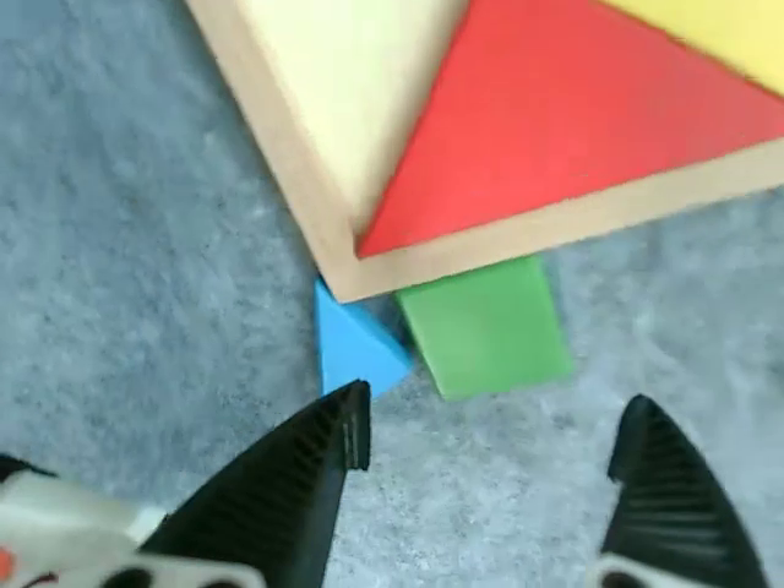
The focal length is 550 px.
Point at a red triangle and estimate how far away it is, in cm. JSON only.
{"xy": [576, 110], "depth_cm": 11.1}
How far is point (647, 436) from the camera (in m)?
0.10
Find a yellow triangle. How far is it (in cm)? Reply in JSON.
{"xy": [723, 31], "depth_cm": 10.2}
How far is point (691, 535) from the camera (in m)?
0.08
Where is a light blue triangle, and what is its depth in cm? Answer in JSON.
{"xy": [348, 343], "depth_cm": 14.5}
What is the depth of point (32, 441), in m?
0.19
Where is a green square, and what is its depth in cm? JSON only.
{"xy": [484, 326], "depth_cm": 13.7}
